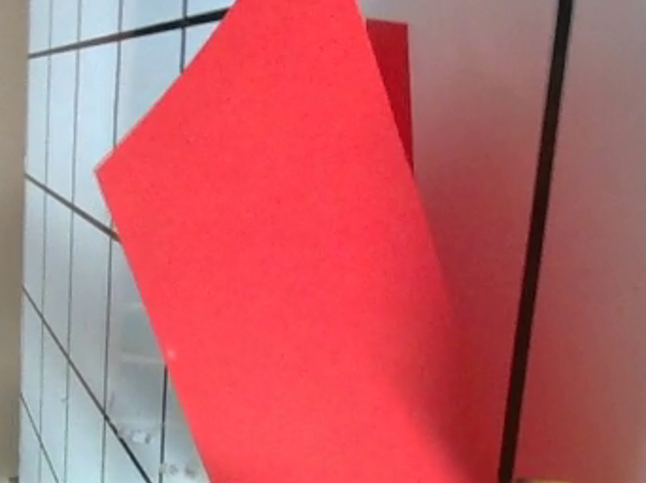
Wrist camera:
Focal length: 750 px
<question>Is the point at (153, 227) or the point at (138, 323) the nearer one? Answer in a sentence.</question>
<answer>Between the point at (153, 227) and the point at (138, 323), the one more in the foreground is the point at (153, 227).</answer>
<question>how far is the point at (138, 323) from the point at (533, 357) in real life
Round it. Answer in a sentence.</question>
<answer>The vector from the point at (533, 357) to the point at (138, 323) has a length of 25 centimetres.</answer>
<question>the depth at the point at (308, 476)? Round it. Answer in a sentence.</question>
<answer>Judging by eye, the point at (308, 476) is 13 centimetres from the camera.</answer>
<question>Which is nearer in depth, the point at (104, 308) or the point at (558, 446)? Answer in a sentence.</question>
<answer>Between the point at (104, 308) and the point at (558, 446), the lens is nearest to the point at (558, 446).</answer>
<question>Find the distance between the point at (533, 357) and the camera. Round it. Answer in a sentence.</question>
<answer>From where the picture was taken, the point at (533, 357) is about 13 centimetres away.</answer>
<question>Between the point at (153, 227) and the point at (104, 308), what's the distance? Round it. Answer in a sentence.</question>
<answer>The distance of the point at (153, 227) from the point at (104, 308) is about 27 centimetres.</answer>
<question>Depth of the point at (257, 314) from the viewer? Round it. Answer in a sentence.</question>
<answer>The point at (257, 314) has a depth from the camera of 14 centimetres.</answer>
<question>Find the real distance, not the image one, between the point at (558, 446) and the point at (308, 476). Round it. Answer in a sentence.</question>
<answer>distance from the point at (558, 446) to the point at (308, 476) is roughly 4 centimetres</answer>
